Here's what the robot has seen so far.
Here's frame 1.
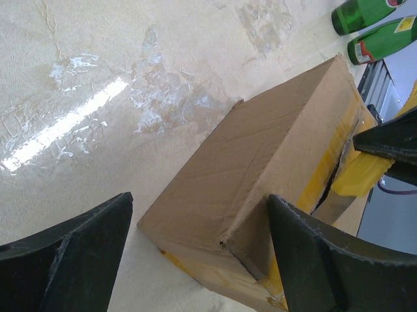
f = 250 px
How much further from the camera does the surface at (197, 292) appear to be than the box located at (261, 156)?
Around 3.8 in
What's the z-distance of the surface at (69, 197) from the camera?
Around 8.2 in
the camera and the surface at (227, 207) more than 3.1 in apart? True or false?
True
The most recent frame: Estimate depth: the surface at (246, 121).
Around 9.8 in
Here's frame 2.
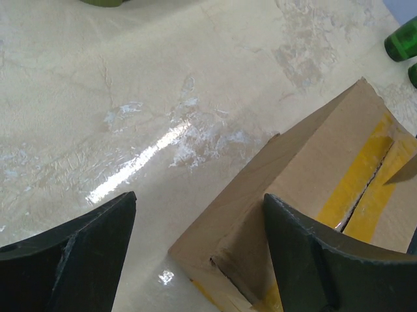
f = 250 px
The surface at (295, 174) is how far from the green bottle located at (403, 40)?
Around 20.6 in
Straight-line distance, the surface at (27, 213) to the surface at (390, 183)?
Around 11.8 in
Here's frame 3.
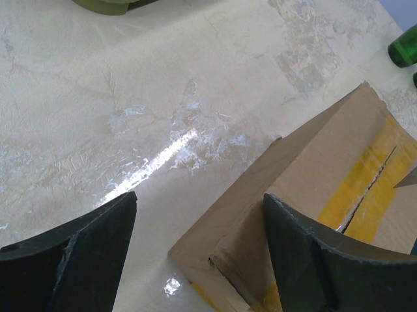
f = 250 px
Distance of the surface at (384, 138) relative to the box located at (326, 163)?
Around 2.7 in
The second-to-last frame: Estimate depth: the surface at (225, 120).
Around 12.6 in
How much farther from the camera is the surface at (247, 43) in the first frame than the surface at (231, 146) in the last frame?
2.0 in
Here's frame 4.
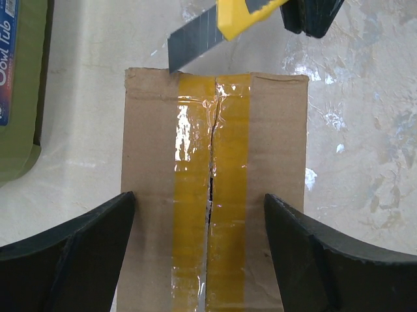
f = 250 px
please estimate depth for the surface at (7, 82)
Around 9.0 in
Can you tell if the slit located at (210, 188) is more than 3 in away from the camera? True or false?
True
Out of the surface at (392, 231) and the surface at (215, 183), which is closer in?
The surface at (215, 183)
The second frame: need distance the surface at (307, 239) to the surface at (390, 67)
Around 22.7 in
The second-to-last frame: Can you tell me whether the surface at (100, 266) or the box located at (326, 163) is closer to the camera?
The surface at (100, 266)
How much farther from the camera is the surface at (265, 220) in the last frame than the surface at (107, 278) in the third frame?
1.6 in
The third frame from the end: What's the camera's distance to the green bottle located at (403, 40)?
Around 19.6 in
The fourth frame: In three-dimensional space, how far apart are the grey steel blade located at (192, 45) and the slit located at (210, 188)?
Around 3.1 in
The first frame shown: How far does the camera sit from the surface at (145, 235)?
Around 9.4 in
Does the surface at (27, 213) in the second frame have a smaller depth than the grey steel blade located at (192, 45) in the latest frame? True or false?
False
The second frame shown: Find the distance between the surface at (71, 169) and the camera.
Around 9.3 in
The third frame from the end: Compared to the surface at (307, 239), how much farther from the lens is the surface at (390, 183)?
Around 4.5 in
